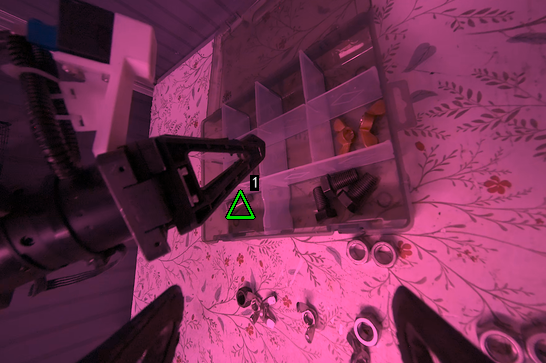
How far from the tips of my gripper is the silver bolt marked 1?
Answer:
253 millimetres
